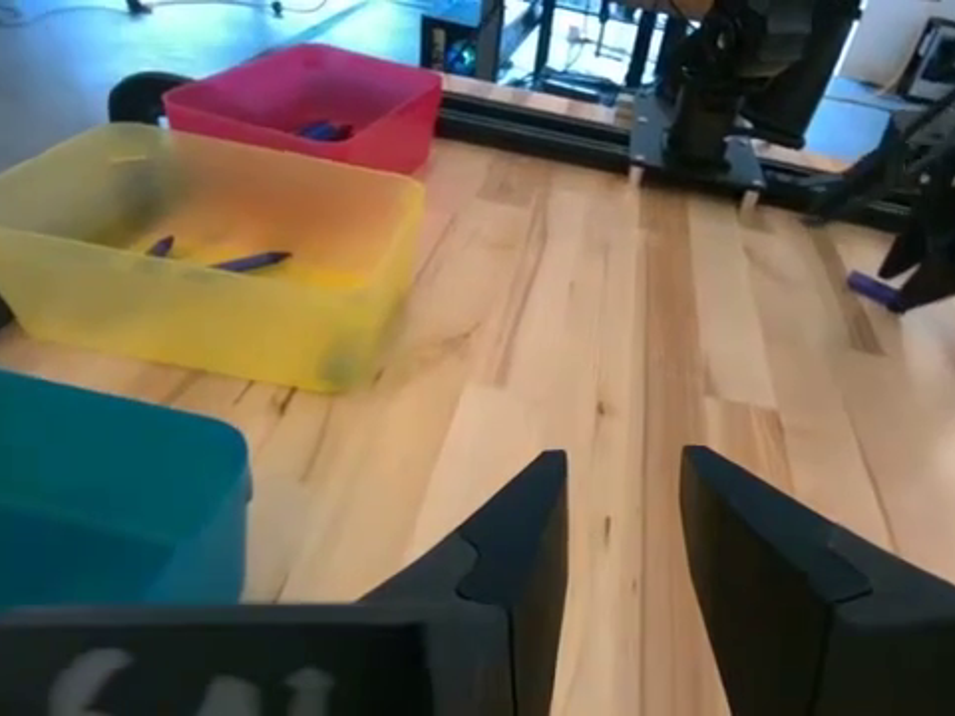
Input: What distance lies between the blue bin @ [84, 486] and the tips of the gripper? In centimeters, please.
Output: approx 22.3 centimeters
